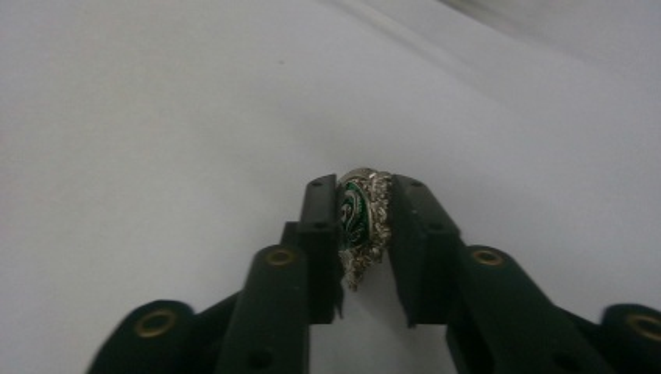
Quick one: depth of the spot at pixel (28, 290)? 4.7 in
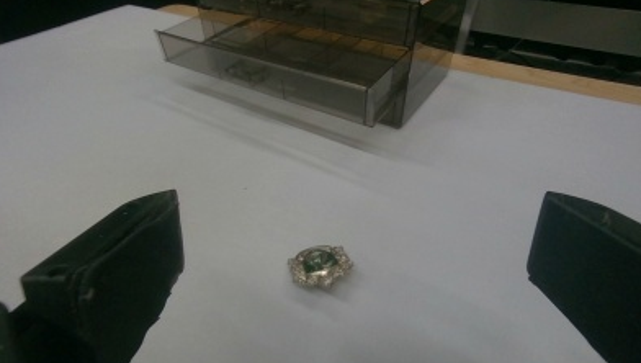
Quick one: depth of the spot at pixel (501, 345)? 6.8 in
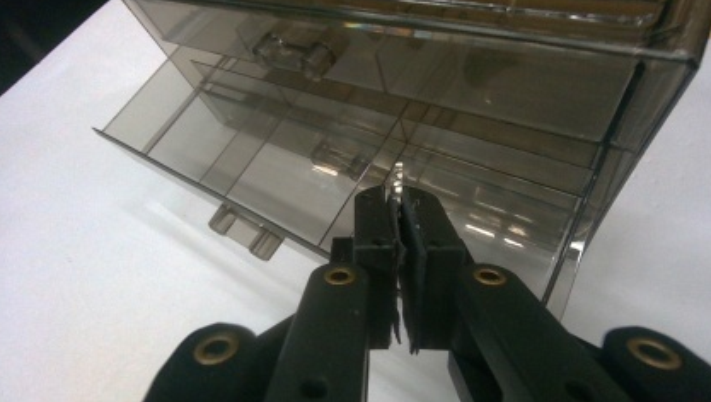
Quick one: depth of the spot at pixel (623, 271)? 5.9 in
